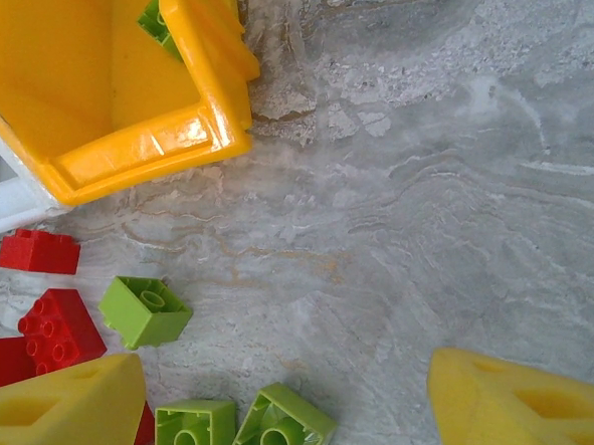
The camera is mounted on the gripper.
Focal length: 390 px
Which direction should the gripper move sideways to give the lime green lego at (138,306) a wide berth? right
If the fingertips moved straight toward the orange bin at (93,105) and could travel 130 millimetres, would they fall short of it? Yes.
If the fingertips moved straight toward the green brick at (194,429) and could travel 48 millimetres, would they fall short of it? Yes.
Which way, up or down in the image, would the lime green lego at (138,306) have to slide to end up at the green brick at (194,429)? down
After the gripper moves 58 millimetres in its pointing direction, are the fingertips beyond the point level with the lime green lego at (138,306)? No.
